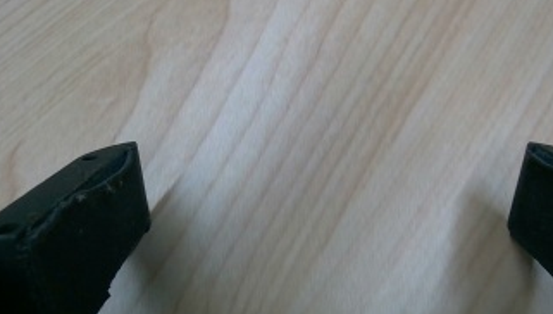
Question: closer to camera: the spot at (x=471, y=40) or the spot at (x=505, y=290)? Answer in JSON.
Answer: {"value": "spot at (x=505, y=290)"}

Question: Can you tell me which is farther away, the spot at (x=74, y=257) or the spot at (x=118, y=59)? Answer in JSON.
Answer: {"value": "spot at (x=118, y=59)"}

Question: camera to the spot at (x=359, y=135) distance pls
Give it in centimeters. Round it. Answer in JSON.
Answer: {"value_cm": 10}

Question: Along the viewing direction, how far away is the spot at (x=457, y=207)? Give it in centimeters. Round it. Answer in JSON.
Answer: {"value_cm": 9}

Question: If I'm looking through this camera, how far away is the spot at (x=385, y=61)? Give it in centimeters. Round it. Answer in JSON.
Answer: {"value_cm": 11}

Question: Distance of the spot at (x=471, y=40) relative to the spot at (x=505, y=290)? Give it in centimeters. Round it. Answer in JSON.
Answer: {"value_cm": 8}

